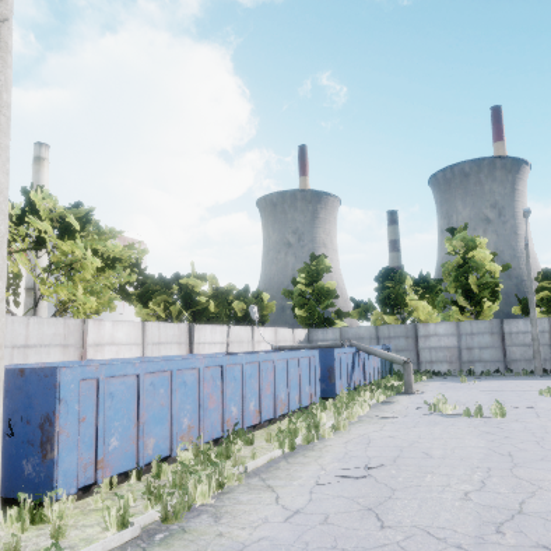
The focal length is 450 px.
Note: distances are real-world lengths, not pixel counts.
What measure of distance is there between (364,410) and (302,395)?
2.30 m

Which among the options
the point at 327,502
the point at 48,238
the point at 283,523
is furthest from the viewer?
the point at 48,238

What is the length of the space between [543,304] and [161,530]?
31.6 meters

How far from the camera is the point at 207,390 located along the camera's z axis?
1121cm

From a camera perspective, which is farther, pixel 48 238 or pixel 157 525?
pixel 48 238

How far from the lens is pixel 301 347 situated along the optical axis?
23688mm

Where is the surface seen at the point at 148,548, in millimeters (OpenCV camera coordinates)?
(-1589, 3528, 5785)

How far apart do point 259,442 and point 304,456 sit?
2.08 meters

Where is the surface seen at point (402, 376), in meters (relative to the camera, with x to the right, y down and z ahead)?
(8.05, 6.46, 27.19)

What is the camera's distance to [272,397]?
46.4ft

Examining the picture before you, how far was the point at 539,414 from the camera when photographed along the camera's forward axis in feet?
44.1

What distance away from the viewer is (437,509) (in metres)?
6.33

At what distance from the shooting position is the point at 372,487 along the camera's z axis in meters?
7.54

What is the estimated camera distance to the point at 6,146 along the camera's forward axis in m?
4.16

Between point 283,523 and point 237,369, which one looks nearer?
point 283,523

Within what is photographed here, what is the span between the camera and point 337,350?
1972 cm

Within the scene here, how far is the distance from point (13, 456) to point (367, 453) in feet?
22.4

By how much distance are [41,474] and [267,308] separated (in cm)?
2649

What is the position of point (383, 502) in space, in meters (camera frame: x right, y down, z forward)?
(1.73, 3.61, 6.78)

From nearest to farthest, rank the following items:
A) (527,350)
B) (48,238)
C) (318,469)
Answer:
1. (318,469)
2. (48,238)
3. (527,350)

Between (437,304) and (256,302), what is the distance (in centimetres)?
1393

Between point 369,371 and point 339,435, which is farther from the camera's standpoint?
point 369,371

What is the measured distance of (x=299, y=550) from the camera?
539 centimetres
